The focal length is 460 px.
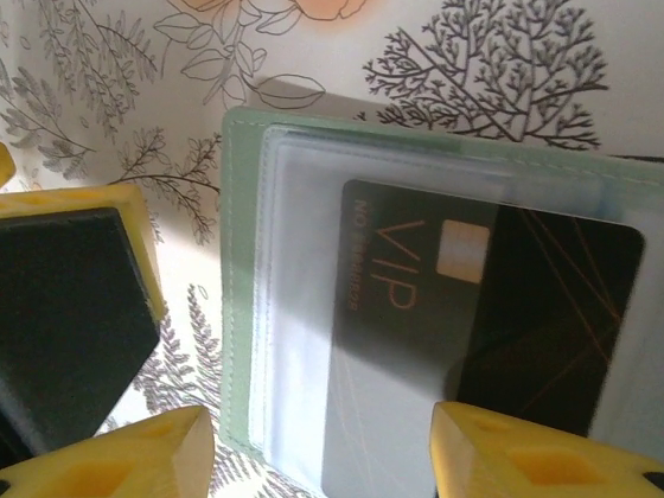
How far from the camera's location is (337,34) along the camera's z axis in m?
0.103

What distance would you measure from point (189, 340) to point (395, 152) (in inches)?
4.09

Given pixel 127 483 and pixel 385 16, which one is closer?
pixel 127 483

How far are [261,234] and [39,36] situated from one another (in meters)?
0.131

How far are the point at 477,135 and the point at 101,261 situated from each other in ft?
0.265

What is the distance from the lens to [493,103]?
0.089m

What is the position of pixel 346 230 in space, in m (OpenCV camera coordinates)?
(0.003, -0.004, 0.104)

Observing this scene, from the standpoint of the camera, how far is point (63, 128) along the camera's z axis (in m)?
0.175

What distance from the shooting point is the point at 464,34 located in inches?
3.49

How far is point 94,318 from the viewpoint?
0.096 metres

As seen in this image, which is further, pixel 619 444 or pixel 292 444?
pixel 292 444

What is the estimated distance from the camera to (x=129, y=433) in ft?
0.250

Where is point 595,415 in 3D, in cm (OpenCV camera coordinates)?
(4.7, 3.0, 8.3)

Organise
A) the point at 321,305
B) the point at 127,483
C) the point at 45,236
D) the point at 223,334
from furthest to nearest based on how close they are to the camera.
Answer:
the point at 223,334 > the point at 321,305 > the point at 45,236 > the point at 127,483

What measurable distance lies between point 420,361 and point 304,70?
72 mm

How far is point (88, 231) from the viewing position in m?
0.091

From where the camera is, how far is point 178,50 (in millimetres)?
132

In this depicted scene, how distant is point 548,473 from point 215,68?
12.0 centimetres

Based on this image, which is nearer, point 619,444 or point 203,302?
point 619,444

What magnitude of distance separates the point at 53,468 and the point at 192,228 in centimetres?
8.8

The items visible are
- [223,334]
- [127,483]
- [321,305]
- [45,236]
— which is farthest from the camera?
[223,334]

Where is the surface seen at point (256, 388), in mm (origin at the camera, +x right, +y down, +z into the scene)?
(-22, 41, 135)

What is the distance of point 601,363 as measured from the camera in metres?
0.081
